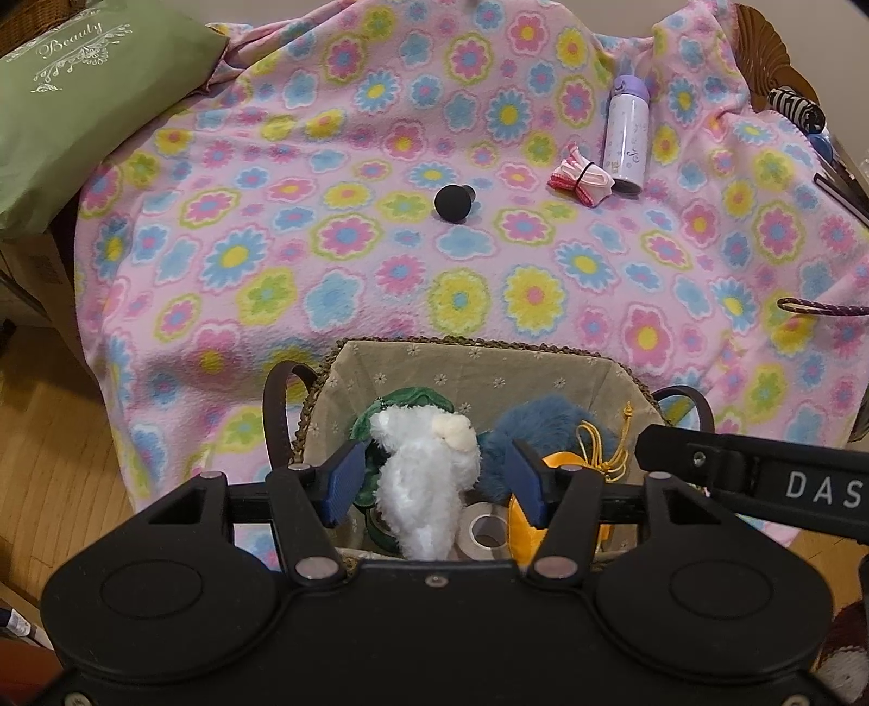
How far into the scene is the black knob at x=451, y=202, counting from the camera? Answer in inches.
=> 15.6 in
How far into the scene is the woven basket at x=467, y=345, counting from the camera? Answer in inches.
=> 12.1 in
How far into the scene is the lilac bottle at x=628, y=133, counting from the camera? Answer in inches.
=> 18.6 in
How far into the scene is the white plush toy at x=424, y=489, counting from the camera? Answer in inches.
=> 7.3 in
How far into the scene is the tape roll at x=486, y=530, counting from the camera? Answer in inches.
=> 8.5 in
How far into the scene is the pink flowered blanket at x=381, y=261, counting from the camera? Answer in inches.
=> 13.4 in
